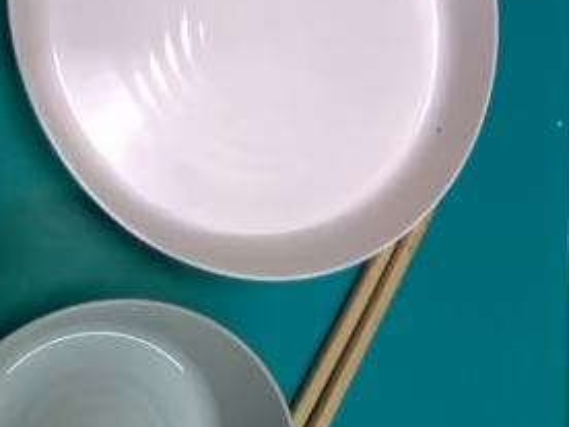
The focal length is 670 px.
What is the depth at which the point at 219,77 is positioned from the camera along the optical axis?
0.827 feet

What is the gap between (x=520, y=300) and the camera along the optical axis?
320 millimetres

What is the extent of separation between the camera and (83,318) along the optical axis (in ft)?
0.71

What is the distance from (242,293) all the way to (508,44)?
0.534 feet

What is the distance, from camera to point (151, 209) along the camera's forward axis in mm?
235

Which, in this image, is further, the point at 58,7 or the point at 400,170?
the point at 400,170

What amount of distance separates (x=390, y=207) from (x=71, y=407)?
14.4 centimetres

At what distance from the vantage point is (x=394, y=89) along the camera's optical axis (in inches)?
11.24

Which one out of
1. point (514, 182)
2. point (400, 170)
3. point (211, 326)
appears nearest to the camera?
point (211, 326)

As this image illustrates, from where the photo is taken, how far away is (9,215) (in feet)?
0.72

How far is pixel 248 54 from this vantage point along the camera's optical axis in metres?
0.26

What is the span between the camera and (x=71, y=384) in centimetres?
22.5

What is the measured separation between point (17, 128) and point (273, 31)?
4.04 inches

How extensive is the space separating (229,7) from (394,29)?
0.233ft

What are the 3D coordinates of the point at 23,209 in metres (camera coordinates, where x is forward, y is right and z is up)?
(0.223, -0.090, 0.002)

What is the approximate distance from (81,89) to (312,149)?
3.62 inches

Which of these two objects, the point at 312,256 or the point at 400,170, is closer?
the point at 312,256

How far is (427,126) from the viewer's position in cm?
28.6

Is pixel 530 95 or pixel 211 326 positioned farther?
pixel 530 95

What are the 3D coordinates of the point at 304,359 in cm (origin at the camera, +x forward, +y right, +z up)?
(27.1, 0.7, -5.9)

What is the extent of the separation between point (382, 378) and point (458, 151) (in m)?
0.10

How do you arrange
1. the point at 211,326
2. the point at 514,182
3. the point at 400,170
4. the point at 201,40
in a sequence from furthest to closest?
the point at 514,182, the point at 400,170, the point at 201,40, the point at 211,326

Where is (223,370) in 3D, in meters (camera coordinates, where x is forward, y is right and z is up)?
(0.229, -0.021, -0.054)
